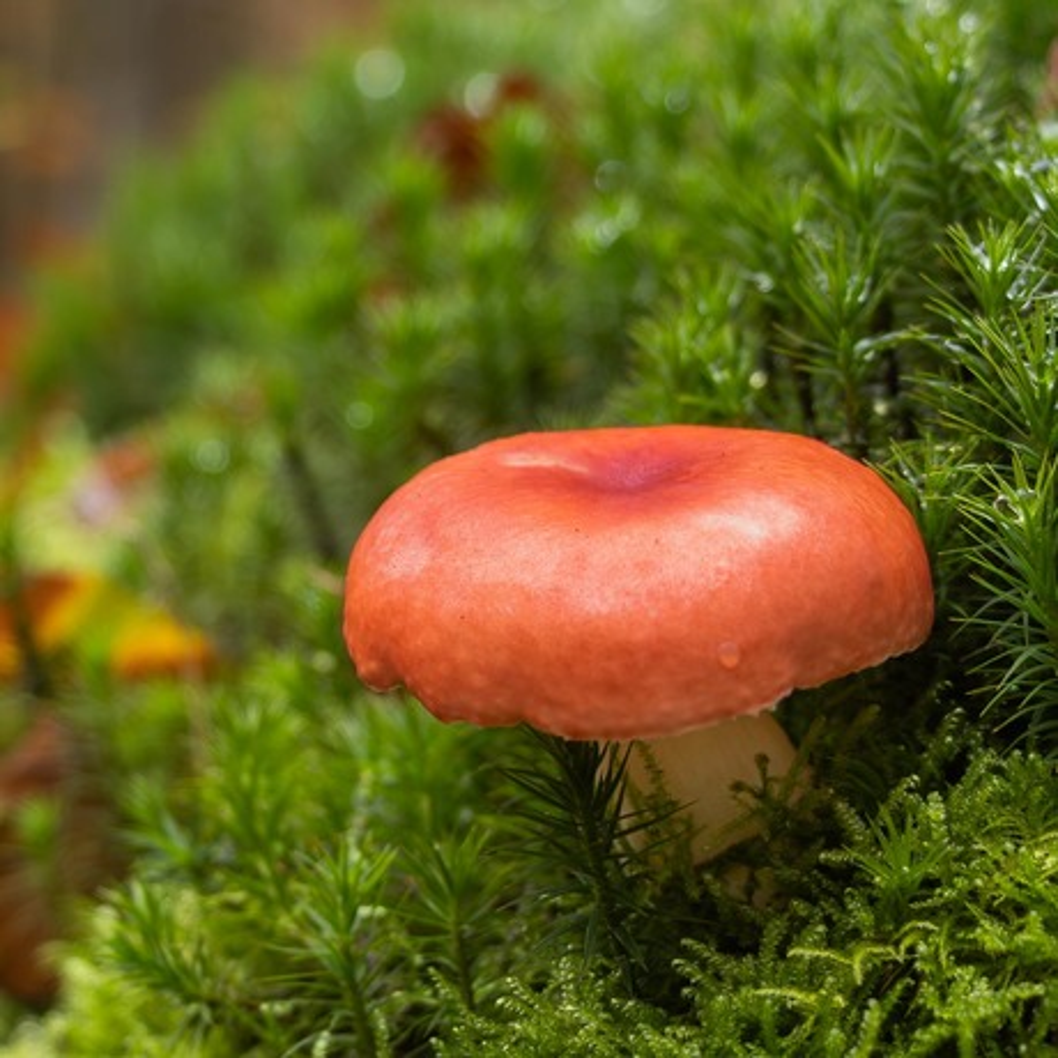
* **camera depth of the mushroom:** 196mm
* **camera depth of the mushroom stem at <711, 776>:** 229mm
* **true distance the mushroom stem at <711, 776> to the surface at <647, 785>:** 9mm
